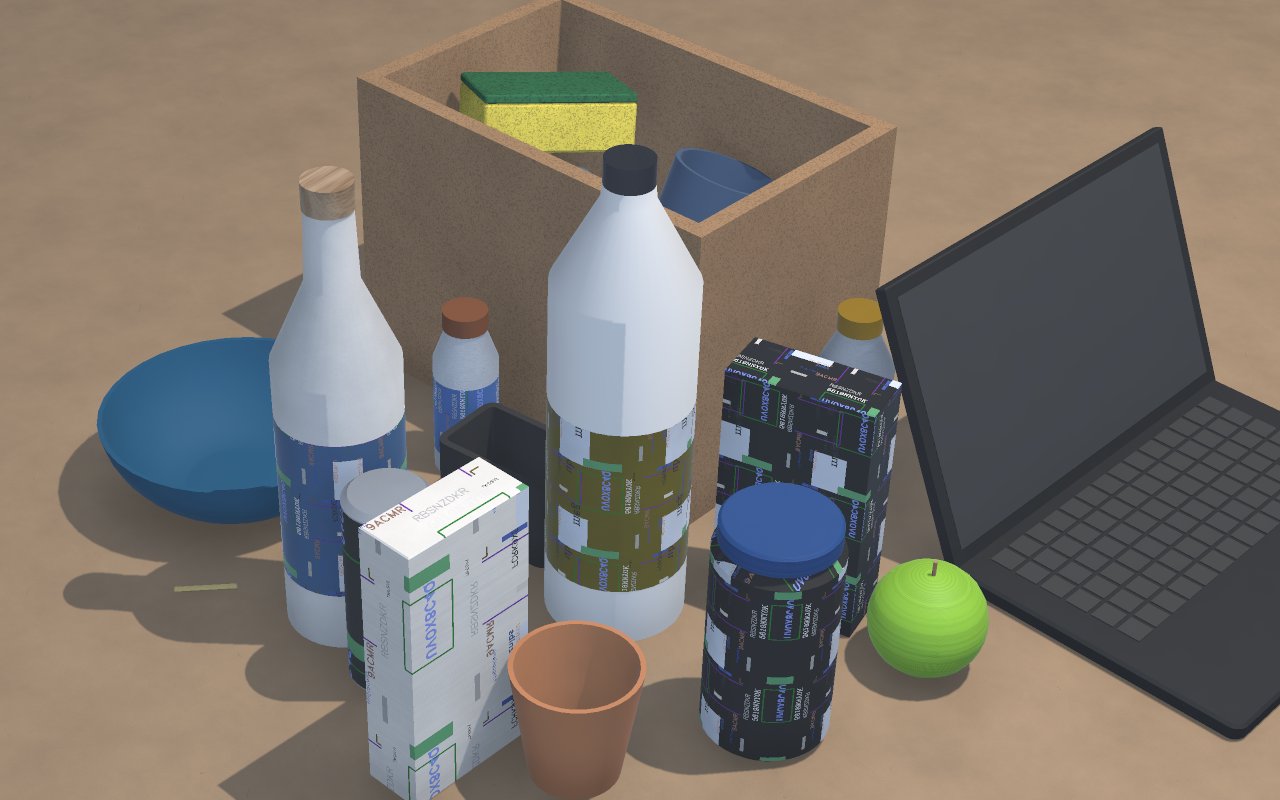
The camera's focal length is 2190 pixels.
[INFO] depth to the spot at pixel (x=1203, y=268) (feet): 5.7
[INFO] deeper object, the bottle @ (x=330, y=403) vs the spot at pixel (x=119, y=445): spot at pixel (x=119, y=445)
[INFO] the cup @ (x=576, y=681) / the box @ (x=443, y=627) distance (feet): 0.4
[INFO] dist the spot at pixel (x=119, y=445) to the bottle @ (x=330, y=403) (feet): 0.9
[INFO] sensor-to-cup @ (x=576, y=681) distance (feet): 4.1
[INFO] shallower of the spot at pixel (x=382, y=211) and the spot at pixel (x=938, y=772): spot at pixel (x=938, y=772)
